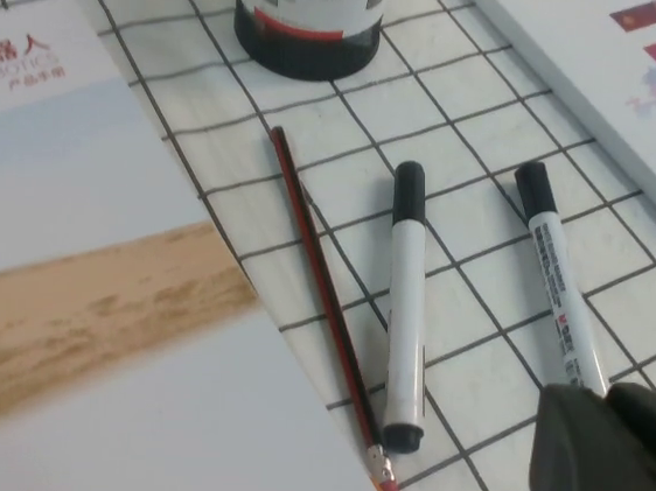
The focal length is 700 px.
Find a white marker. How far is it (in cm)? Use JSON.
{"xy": [404, 411], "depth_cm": 27.8}
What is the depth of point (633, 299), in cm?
33.9
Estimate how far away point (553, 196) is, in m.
0.37
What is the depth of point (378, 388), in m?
0.30
